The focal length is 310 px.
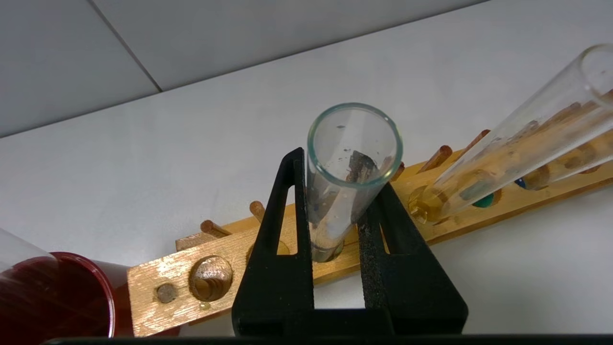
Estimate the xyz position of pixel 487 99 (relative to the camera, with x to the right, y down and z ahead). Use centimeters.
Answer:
(16.8, -6.4, 27.9)

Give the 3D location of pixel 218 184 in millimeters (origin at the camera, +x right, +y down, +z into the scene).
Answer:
(-73, 12, 266)

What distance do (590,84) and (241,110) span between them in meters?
0.258

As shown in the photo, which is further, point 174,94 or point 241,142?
point 174,94

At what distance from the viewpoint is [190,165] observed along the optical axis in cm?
27.5

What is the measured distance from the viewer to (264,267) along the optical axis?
0.078m

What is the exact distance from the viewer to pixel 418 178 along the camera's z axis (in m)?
0.167

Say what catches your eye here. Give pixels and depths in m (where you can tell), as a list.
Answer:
- dark red cup (53, 297): 0.176 m
- upright clear tube (347, 163)

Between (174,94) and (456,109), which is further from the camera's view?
(174,94)

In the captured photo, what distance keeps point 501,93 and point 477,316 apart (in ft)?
0.640

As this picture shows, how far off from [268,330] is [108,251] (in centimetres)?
23.8

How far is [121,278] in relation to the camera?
0.170 meters

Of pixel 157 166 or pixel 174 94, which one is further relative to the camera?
pixel 174 94

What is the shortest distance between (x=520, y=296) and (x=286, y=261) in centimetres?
22.3

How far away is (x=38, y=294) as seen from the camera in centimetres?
17.0

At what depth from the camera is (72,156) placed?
28.8cm

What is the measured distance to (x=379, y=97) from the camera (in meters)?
0.288

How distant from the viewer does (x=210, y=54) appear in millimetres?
285
